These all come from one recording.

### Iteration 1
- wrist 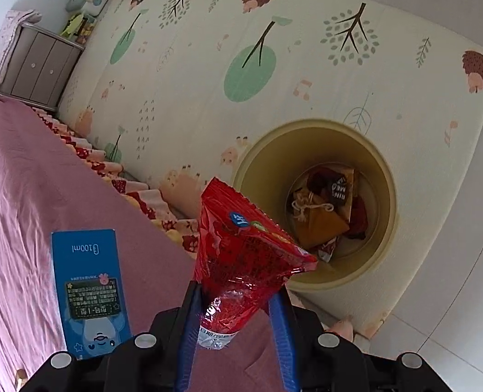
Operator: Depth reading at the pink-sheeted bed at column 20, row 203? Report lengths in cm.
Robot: 44.8 centimeters.
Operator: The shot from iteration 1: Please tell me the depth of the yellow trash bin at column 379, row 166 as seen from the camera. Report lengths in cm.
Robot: 40.5 centimeters.
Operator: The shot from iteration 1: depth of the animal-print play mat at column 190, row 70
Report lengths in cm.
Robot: 92.3 centimeters.

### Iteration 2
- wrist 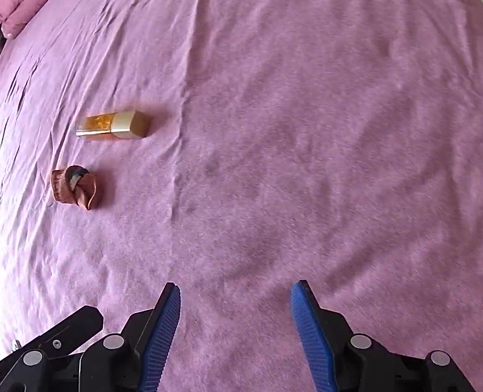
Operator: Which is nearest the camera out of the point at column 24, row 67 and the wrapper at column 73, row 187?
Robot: The wrapper at column 73, row 187.
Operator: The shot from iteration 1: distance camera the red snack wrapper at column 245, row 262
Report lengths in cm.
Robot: 9.9 centimeters.
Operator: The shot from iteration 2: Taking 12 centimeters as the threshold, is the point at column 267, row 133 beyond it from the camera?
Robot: Yep.

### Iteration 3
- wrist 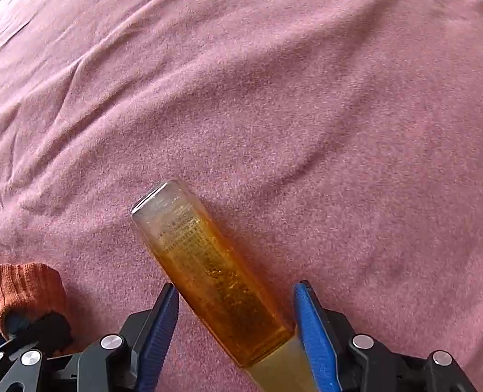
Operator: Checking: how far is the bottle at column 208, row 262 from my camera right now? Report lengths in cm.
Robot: 10.8 centimeters.
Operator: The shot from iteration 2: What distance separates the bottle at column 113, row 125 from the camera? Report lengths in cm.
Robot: 30.7 centimeters.
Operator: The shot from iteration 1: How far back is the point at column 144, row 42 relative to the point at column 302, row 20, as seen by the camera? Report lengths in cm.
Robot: 31.6 centimeters.

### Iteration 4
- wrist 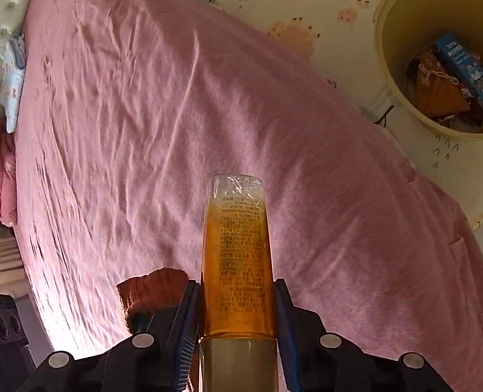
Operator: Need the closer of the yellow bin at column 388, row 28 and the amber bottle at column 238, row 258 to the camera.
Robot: The amber bottle.
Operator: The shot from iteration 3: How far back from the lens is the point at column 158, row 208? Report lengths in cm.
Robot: 11.7 centimeters.
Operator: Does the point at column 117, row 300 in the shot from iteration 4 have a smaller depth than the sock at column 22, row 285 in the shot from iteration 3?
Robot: Nope.
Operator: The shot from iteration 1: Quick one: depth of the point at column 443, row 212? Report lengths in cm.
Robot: 55.2 centimeters.
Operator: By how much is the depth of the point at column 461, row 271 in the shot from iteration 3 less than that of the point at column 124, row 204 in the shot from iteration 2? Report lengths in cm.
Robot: 19.5 centimeters.
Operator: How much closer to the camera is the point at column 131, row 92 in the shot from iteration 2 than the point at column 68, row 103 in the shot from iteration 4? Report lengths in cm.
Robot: 14.9 centimeters.
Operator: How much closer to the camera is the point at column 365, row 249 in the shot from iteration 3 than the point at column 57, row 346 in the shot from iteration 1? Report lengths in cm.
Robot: 21.5 centimeters.
